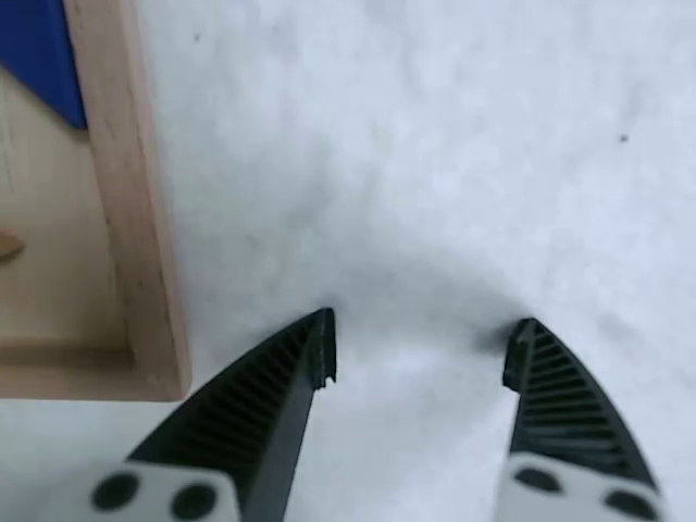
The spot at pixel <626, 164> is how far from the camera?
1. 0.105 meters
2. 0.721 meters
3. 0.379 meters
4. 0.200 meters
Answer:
1
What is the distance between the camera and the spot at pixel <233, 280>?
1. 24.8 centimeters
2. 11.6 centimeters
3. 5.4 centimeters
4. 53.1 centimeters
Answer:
2
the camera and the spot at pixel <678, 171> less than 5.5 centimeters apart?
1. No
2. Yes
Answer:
1
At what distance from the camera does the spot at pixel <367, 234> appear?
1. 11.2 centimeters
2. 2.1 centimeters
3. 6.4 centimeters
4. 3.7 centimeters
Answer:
1
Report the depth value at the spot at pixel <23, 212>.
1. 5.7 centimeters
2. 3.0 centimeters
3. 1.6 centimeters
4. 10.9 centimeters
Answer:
4
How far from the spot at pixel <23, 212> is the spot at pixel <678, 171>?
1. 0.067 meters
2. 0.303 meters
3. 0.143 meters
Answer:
3
